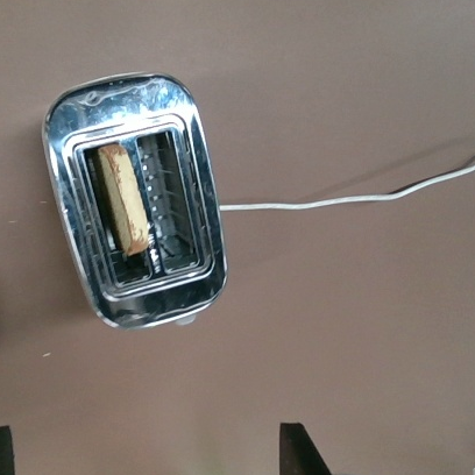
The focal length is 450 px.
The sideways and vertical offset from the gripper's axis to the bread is 4.2 cm left and 9.4 cm up.
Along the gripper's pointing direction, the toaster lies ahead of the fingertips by 30.8 cm.
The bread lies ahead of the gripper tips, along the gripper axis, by 28.1 cm.
